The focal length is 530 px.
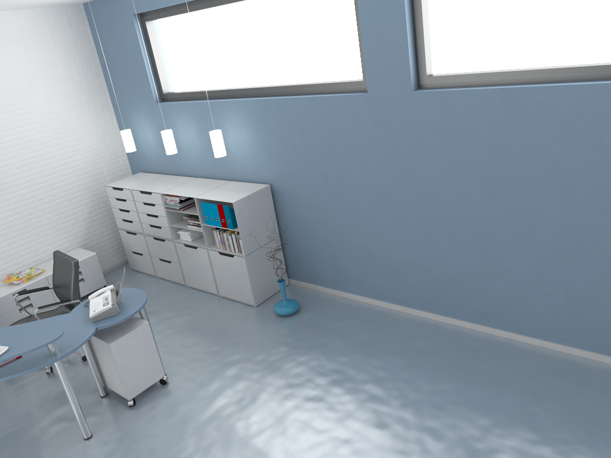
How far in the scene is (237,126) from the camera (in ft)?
17.6

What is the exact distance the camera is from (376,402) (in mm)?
3836

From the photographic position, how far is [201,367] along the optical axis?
4.59 m

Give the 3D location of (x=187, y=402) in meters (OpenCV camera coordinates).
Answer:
(-0.93, 1.37, 4.18)

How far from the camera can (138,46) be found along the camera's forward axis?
5875 millimetres

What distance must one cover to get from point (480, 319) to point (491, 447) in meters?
1.30

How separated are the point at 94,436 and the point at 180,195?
8.08 feet

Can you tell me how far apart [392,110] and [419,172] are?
0.53 meters

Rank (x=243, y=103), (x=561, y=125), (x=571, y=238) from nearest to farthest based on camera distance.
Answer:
(x=561, y=125), (x=571, y=238), (x=243, y=103)

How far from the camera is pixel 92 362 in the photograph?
14.1 feet

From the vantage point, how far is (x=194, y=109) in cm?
569

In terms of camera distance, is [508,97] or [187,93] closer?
[508,97]

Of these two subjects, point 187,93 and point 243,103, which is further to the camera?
point 187,93

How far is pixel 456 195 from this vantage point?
13.5ft

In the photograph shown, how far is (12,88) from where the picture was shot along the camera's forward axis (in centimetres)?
575

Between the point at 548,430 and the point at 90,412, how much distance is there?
3.39 metres

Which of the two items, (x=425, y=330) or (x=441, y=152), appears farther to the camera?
(x=425, y=330)

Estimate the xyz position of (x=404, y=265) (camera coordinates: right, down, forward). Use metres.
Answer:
(0.88, 0.32, 4.69)

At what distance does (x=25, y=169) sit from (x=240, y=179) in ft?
8.14

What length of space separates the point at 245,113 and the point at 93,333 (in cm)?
252

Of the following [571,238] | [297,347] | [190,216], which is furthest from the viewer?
[190,216]

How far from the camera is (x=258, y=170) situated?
5.42 metres

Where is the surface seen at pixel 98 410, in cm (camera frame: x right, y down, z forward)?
(-167, 146, 426)
